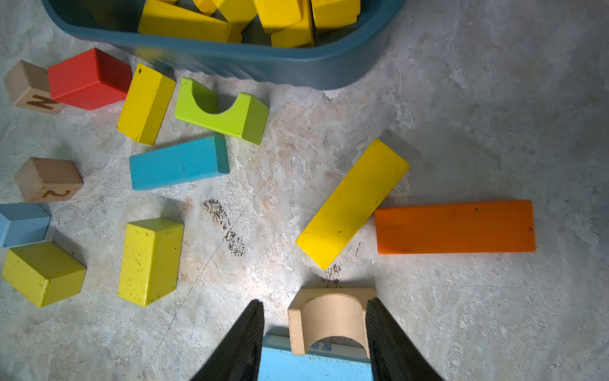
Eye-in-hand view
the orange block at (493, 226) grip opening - 0.03 metres
